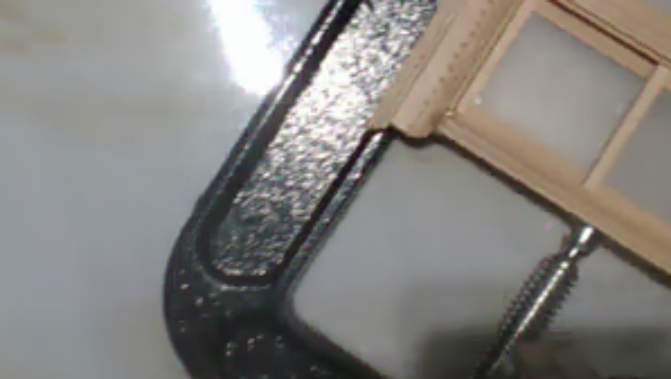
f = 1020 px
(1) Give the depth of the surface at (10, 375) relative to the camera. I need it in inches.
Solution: About 14.9 inches.
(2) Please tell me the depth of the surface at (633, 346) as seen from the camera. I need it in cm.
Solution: About 38.1 centimetres.
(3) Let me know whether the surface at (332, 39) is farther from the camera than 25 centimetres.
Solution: Yes.
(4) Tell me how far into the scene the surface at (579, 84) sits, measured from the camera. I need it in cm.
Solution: About 36.7 centimetres.
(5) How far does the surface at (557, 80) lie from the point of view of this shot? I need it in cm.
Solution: About 36.7 centimetres.
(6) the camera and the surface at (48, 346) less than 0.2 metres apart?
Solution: No.
